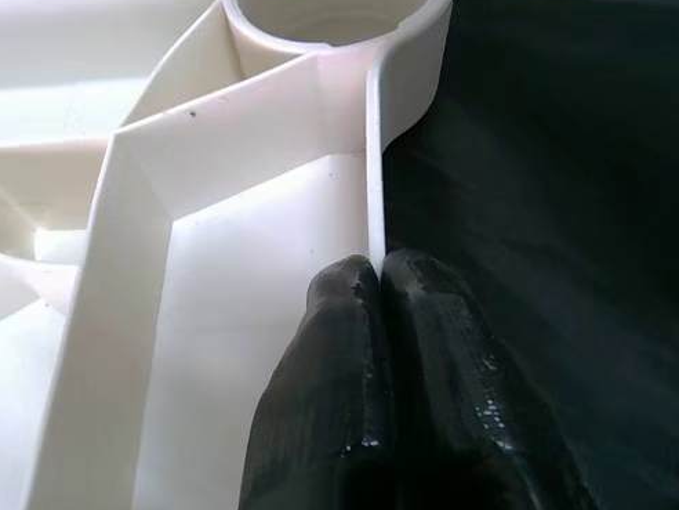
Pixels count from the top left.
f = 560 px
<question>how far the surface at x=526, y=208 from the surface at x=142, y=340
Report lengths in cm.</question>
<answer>9.6 cm</answer>
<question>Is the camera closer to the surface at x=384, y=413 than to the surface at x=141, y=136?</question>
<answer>Yes</answer>
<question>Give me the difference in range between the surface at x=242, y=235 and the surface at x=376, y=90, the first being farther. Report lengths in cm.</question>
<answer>2.2 cm</answer>
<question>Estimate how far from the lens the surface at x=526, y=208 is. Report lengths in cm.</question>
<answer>13.5 cm</answer>
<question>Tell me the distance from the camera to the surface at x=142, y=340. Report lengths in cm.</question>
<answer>13.2 cm</answer>
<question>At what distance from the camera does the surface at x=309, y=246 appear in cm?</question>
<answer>14.2 cm</answer>
